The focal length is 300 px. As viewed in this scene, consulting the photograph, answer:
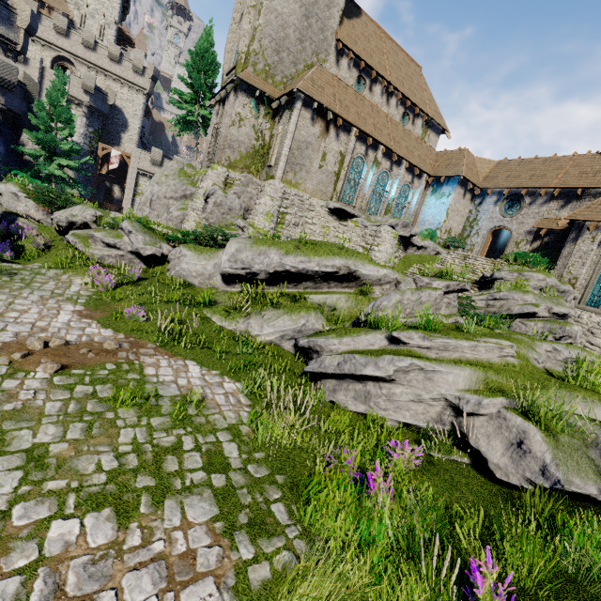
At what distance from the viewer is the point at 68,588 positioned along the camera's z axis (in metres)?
2.72

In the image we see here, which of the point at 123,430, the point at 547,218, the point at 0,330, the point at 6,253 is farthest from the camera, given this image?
the point at 547,218

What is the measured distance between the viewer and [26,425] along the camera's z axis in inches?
170

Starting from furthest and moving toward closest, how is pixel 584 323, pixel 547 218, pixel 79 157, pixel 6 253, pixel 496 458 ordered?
pixel 79 157, pixel 547 218, pixel 584 323, pixel 6 253, pixel 496 458

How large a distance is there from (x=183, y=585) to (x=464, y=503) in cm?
434

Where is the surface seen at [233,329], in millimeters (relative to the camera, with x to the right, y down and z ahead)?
(-2262, 965, 10125)

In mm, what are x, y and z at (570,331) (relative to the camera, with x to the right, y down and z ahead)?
(12080, 1408, 13445)

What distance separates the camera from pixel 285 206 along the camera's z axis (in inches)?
822

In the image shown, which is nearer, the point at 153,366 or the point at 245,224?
the point at 153,366

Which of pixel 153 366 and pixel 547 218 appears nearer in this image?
pixel 153 366

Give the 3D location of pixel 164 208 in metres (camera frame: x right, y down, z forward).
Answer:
(-10.87, -7.41, 24.06)

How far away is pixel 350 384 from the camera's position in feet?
24.3

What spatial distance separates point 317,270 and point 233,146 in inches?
600

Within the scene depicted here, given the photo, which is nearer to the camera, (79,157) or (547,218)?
(547,218)

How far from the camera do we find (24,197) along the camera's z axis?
14.9 meters

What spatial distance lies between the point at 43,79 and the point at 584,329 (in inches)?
2372

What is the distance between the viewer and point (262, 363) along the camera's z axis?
8.69 meters

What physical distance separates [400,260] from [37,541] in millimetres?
22486

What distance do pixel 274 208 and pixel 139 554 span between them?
19080mm

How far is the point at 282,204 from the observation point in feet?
67.9

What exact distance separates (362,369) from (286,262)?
5.60 meters

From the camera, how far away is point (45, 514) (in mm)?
3277

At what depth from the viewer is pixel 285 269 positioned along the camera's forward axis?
11.3 metres
